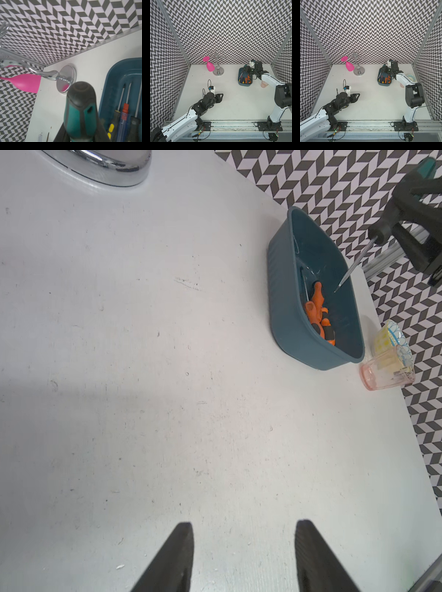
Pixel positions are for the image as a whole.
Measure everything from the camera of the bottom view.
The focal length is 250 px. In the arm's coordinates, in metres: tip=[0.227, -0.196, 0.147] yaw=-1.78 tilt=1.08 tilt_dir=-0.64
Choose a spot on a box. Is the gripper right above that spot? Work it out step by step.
Box: at (291, 321)
Going straight down, the gripper lands at: (123, 517)
Offset right in the picture ~ 0.163 m
Offset up in the picture ~ 0.215 m
Picture right, in the arm's axes = (cos(yaw), sin(yaw)) = (cos(-1.78), sin(-1.78)) = (-0.208, -0.978)
Picture up, in the arm's axes = (-sin(yaw), cos(yaw)) = (0.978, -0.208)
Move = offset right * picture right + offset up * picture up = 0.163 * (-0.208, -0.978) + 0.215 * (0.978, -0.208) = (0.176, -0.204) m
New position = tip + move = (0.227, -0.196) + (0.176, -0.204) = (0.403, -0.400) m
Length of the move = sqrt(0.176**2 + (-0.204)**2) = 0.269 m
Lined up (within 0.02 m)? 0.269 >= 0.02, so no
